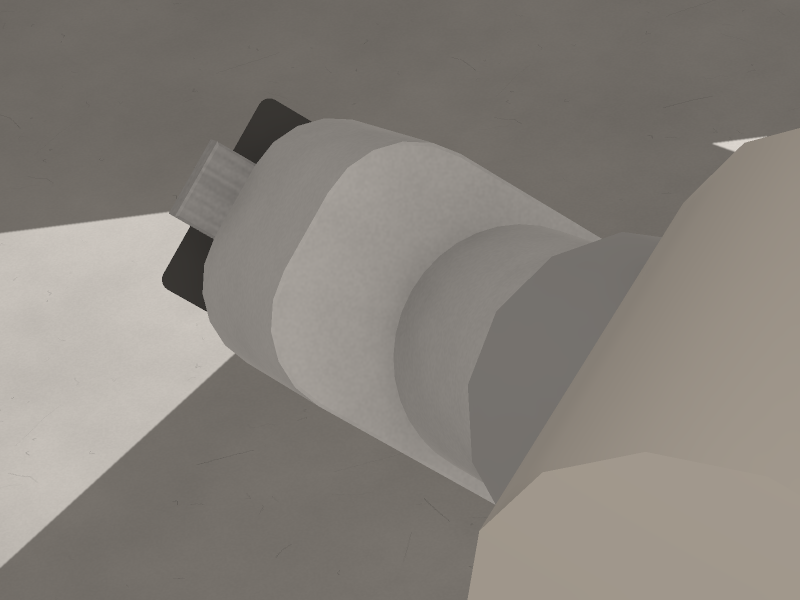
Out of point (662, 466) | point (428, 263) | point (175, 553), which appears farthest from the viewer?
point (175, 553)

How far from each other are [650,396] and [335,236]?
15.1 cm

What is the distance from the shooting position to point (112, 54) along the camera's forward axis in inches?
42.01

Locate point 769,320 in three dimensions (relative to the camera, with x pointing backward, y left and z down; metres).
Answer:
(-0.425, -0.050, 0.003)

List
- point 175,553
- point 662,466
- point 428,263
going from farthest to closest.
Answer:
point 175,553, point 428,263, point 662,466

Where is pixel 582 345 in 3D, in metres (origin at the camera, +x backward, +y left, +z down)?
(-0.473, -0.027, 0.007)

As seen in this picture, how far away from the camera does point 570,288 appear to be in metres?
0.49

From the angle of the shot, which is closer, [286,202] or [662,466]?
[662,466]

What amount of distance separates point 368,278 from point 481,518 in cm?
29.7

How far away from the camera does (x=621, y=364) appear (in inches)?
16.94

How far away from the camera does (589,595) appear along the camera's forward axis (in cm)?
42.5

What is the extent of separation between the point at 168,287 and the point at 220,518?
26.1cm

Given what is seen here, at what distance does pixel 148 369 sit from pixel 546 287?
432 millimetres

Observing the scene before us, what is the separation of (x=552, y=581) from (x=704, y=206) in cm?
6.6

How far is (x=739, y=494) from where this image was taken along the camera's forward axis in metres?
0.40

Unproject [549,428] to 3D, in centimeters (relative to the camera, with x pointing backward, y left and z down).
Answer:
(-43.8, -2.1, 1.8)

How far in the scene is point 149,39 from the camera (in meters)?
1.07

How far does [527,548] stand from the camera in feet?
1.40

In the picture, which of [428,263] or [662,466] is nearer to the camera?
[662,466]

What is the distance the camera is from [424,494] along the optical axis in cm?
86.2

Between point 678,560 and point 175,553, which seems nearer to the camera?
point 678,560

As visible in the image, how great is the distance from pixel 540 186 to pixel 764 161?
513 mm

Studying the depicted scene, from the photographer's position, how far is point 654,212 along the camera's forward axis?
0.96 m
